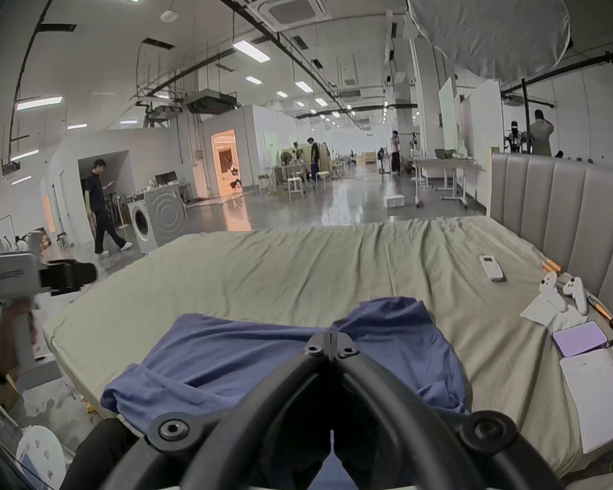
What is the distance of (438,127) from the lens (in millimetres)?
4505

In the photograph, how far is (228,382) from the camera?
0.37 metres

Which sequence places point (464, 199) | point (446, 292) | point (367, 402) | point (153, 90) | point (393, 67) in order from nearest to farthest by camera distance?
point (367, 402), point (446, 292), point (464, 199), point (153, 90), point (393, 67)

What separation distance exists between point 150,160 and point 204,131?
218.3 cm

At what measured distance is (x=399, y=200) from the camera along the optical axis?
3.22 meters

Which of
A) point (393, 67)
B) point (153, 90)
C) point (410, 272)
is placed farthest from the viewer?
point (393, 67)

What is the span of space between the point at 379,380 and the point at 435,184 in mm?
5540

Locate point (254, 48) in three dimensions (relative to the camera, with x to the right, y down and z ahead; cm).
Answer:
(-117.6, -391.1, 341.8)

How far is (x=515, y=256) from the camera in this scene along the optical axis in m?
0.56

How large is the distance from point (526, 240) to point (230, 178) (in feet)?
26.17

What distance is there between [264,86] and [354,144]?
3.73m

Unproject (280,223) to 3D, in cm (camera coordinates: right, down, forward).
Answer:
(-38.2, -31.1, 334.5)

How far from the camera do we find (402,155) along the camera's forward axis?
6402mm

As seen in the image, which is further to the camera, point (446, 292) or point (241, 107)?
point (241, 107)

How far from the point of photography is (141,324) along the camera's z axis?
1.837ft

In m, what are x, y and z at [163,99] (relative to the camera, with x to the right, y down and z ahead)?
(-4.540, -4.367, 5.253)

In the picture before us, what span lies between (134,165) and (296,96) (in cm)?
567.7

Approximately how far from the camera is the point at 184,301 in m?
0.67

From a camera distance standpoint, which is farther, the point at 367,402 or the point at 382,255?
the point at 382,255

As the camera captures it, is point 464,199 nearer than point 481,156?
No

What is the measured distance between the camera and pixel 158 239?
249.6 cm

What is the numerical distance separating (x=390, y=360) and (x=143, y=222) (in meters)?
3.17

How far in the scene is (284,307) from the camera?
58.3 cm
